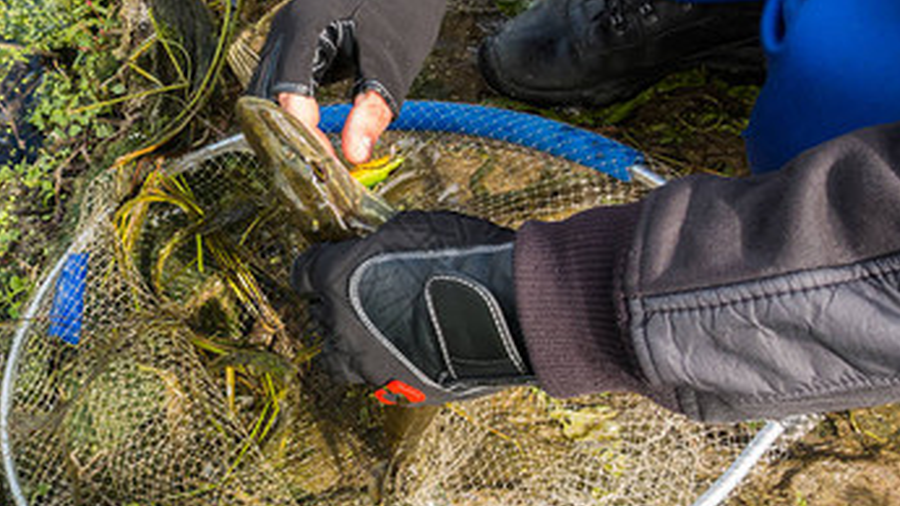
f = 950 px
Looking at the black glove at 418,309, how wide is it? Answer in meters. Tell me briefly.

Around 0.115 m, I'd say.

Need depth of the fish from the camera. Answer in meters. Tell me briefly.

About 0.603 m from the camera.

So how long's the grey jacket cuff at 577,303? Answer in meters. Tell me briefly.

0.090 m or so.

